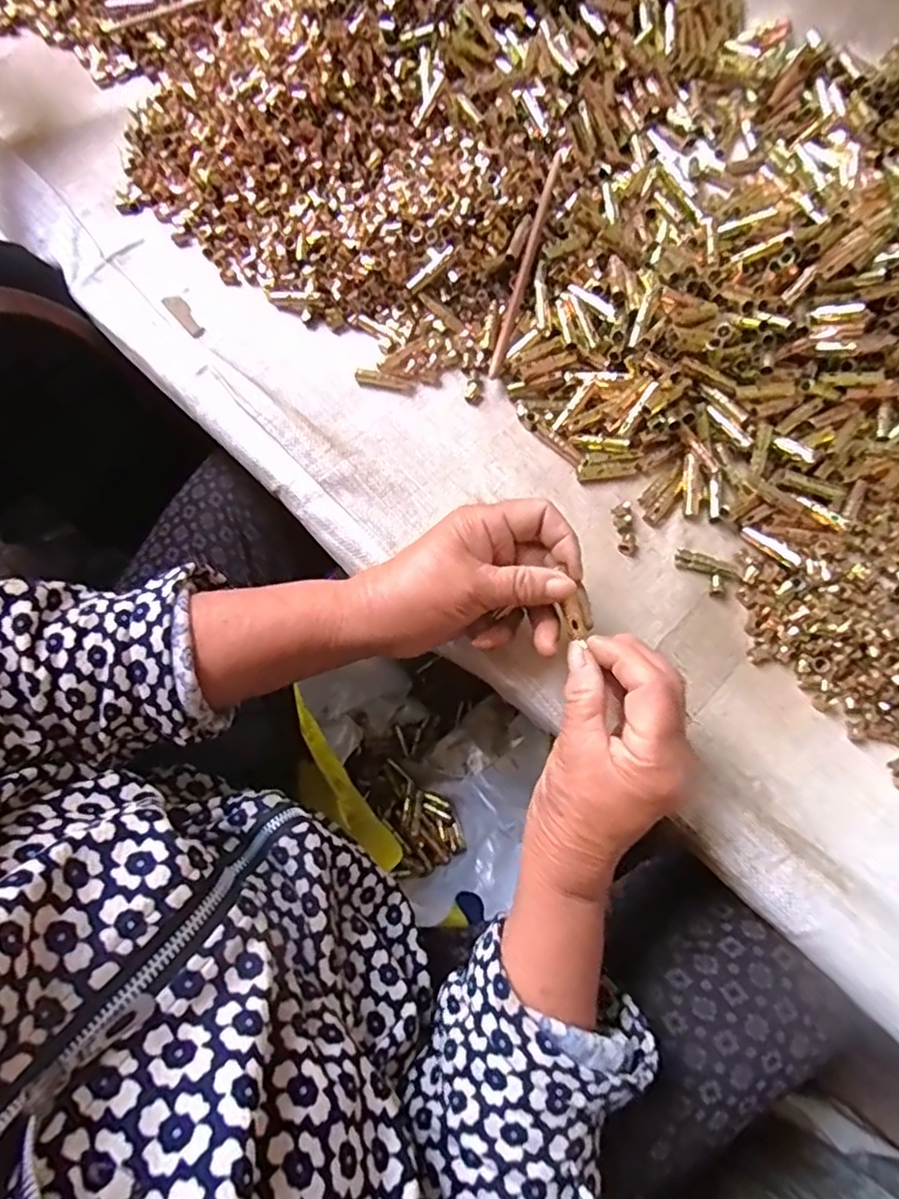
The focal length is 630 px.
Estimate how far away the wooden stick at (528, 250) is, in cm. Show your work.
Edges: (560, 149), (491, 378)
True size ≈ 17.1 cm
Apparent size = √((560 - 491)² + (378 - 149)²) = 239 px
Distance from the camera = focal length · true size / apparent size = 630 · 17.1 / 239 = 45.1 cm
